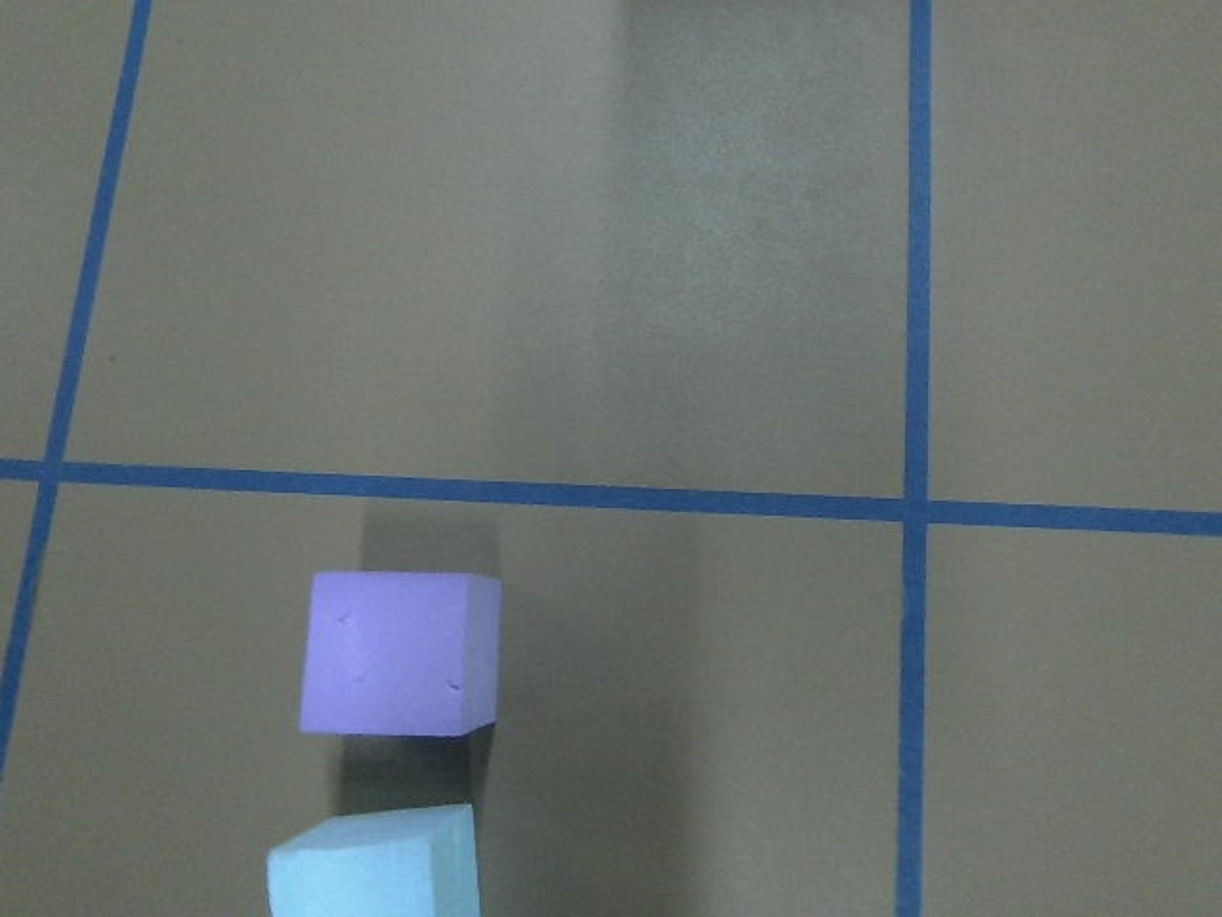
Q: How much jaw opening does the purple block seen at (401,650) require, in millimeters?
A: ~78 mm
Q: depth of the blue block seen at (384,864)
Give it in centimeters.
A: ~30.7 cm
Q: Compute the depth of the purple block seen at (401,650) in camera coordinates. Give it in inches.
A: ~13.0 in
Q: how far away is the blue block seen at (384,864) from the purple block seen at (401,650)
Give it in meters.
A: ~0.073 m
